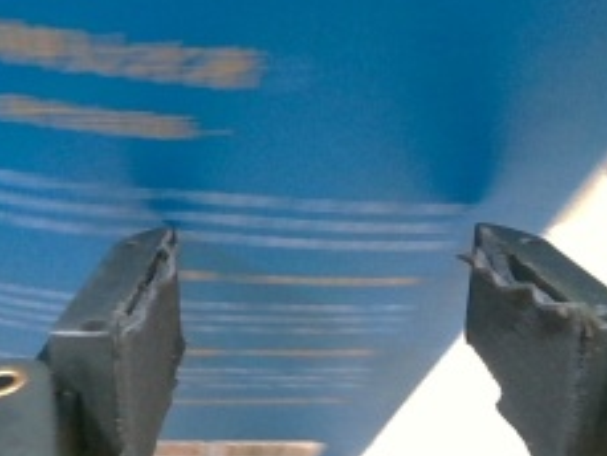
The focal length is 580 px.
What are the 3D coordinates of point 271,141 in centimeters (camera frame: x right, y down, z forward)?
(-0.6, -1.6, 10.9)

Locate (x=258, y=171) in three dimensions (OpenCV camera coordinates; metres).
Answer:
(-0.009, -0.011, 0.114)

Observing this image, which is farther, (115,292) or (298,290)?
(298,290)

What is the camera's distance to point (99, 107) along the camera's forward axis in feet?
0.333

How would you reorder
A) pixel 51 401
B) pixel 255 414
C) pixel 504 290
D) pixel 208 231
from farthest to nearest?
pixel 255 414 > pixel 208 231 > pixel 504 290 > pixel 51 401

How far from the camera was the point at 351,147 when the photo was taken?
11.1 cm

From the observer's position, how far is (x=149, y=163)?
111mm

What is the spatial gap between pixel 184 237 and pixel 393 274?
2.00 inches

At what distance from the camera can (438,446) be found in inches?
10.60

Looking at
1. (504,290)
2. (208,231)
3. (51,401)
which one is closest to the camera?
(51,401)

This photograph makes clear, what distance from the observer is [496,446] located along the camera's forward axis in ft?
0.898

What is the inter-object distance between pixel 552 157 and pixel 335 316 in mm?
67

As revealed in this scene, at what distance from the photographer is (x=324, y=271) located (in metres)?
0.139

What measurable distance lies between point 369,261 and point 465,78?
5.1cm

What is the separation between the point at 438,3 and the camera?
0.297 ft

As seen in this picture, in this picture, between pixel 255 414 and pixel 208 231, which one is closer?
pixel 208 231

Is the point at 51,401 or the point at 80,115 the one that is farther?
the point at 80,115

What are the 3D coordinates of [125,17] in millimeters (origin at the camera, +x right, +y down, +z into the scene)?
(-28, -33, 90)

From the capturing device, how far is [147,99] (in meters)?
0.101

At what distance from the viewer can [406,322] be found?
0.157 metres

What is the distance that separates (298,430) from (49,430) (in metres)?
0.166

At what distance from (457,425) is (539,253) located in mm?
216
